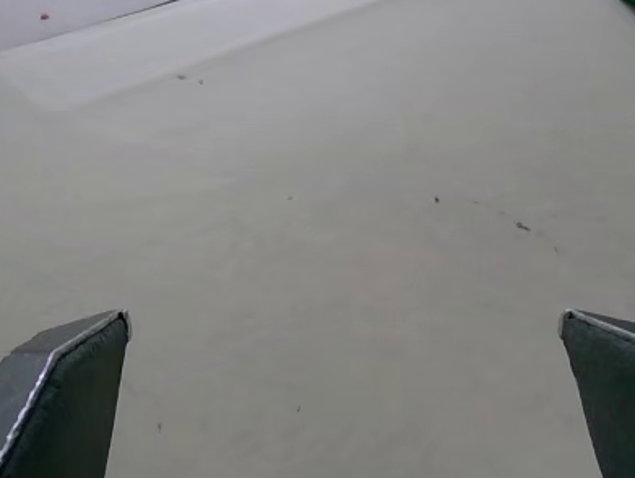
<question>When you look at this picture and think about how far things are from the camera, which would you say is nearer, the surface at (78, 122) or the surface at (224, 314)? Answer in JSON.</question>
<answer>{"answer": "surface at (224, 314)"}</answer>
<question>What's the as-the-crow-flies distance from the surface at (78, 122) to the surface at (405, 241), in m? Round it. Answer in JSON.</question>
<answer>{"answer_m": 0.14}</answer>
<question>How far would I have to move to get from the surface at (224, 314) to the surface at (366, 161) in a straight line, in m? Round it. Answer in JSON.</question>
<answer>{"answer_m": 0.10}</answer>
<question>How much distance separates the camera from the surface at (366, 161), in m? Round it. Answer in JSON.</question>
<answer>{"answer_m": 0.26}</answer>
